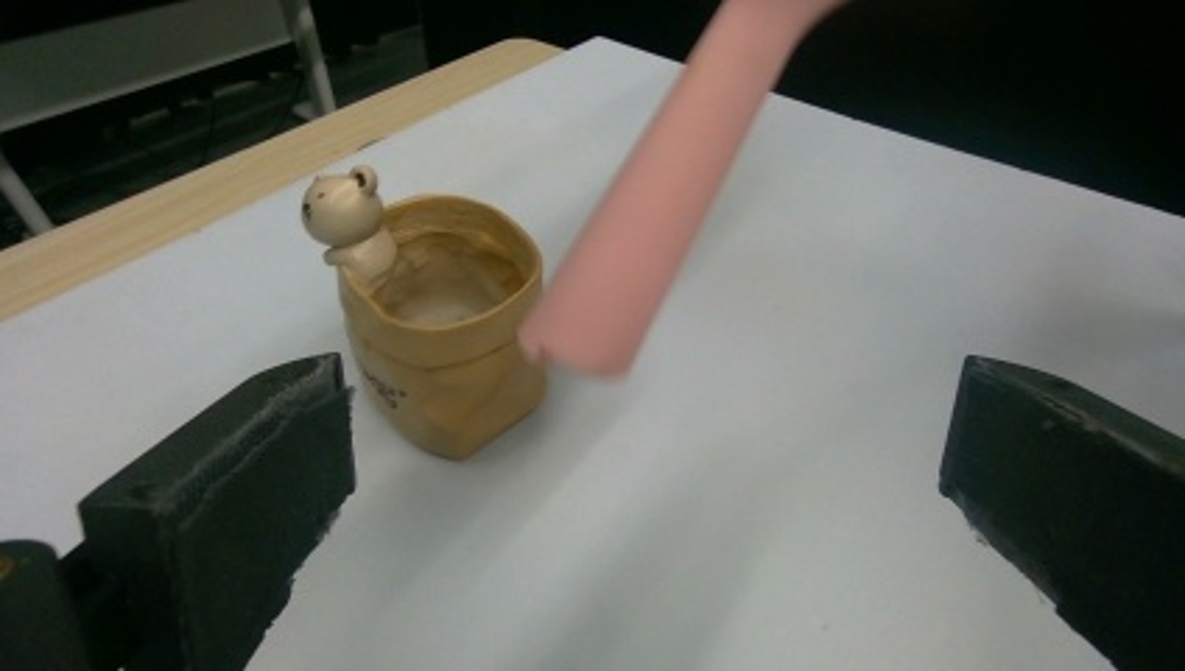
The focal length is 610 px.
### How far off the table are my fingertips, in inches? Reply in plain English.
The fingertips are 5.1 in off the table.

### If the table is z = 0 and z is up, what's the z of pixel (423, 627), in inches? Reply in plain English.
Relative to the table, the height of pixel (423, 627) is 0.0 in.

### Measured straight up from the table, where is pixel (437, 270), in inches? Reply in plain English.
Pixel (437, 270) is 1.7 in above the table.

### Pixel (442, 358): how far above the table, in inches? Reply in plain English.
Measured up from the table, pixel (442, 358) is at 2.5 in.

